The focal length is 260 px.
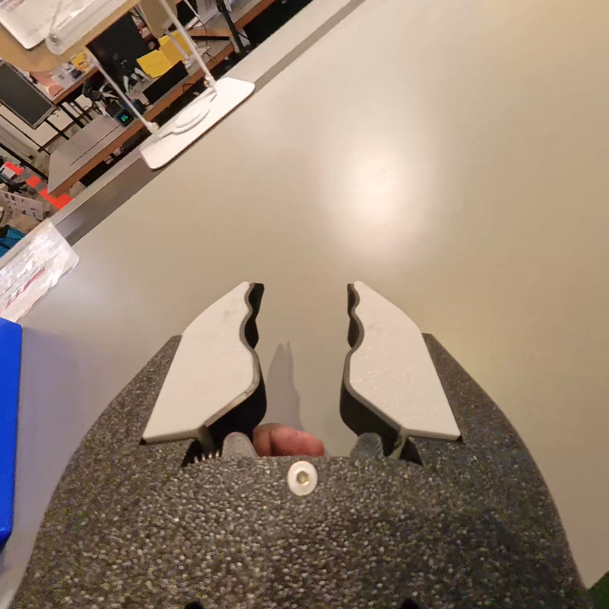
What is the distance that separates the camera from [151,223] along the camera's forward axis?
349mm

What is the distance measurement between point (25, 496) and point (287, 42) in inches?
28.64

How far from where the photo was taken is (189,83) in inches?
51.36

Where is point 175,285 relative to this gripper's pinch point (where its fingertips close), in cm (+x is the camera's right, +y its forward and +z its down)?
(-13.3, 12.1, -0.9)

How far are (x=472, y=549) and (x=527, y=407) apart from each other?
0.111 metres

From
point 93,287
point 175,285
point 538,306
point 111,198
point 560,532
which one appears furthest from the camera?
point 111,198

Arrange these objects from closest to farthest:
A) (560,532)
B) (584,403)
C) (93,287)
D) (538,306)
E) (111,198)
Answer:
(560,532)
(584,403)
(538,306)
(93,287)
(111,198)

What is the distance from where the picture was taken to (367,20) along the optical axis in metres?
0.392

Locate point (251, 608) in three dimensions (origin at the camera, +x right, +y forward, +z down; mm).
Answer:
(-7, 36, 43)

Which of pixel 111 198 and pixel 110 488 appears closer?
pixel 110 488

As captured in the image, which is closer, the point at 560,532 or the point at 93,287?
the point at 560,532

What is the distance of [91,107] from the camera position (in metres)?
3.912

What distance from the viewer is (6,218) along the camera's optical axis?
3.976 metres

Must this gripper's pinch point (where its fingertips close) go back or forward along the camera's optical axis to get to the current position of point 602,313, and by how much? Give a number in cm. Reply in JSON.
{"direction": "back", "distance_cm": 1.8}

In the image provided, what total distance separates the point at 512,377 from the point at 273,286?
0.164 meters

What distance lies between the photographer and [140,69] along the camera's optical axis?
158.4 cm

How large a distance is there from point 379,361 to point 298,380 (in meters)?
0.098

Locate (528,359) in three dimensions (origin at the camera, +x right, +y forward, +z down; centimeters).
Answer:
(11.3, 12.8, 2.8)

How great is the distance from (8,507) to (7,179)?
619.5 cm

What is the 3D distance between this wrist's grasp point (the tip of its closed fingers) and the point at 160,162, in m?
0.436

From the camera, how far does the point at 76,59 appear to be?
2767mm

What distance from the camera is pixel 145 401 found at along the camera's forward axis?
2.68 inches

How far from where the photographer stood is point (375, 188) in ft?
0.731

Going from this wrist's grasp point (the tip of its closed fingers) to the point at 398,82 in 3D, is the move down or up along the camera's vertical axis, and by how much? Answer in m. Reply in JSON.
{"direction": "up", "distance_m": 0.237}

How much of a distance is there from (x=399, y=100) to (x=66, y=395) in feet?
1.469

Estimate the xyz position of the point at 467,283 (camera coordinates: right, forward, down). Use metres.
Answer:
(0.100, 0.157, -0.013)

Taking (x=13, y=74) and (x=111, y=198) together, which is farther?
(x=13, y=74)
